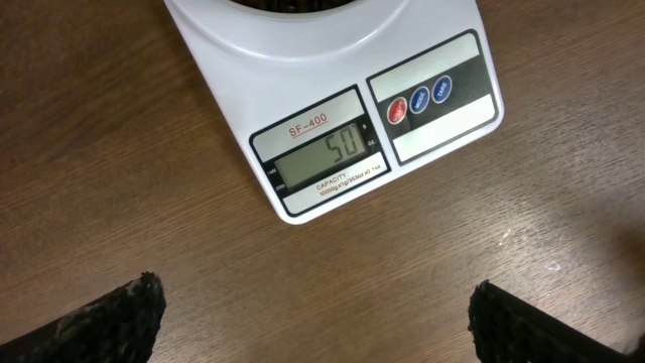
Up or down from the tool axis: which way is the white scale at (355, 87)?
Up

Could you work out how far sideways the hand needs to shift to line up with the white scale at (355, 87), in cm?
Right by 1.8 cm

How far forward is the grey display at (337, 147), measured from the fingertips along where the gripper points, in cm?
~10.8 cm

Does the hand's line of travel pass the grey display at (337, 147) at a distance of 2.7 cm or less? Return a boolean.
True

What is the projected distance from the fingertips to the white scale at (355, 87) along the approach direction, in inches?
~4.5 in

